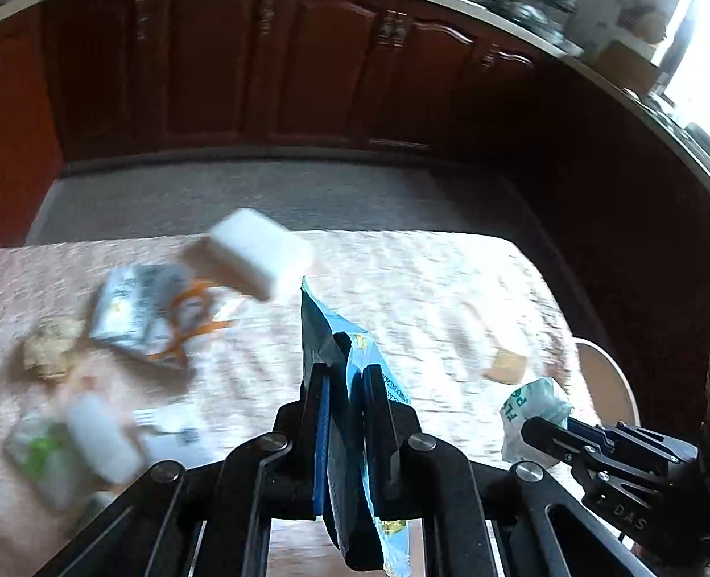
1. Is pixel [581, 263] nearer the camera than pixel [545, 350], or is it the reverse?
(A) pixel [581, 263]
(B) pixel [545, 350]
B
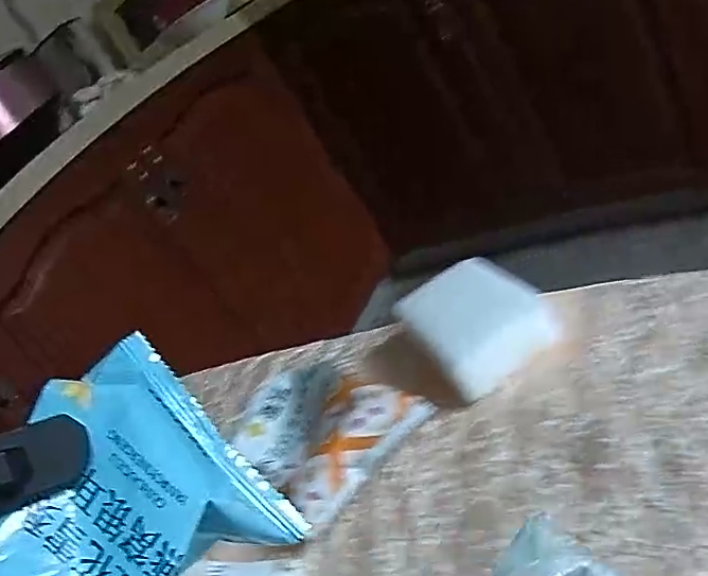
2. Is pixel [490, 495] nearer the camera than pixel [204, 94], or is it the reverse?
(A) pixel [490, 495]
(B) pixel [204, 94]
A
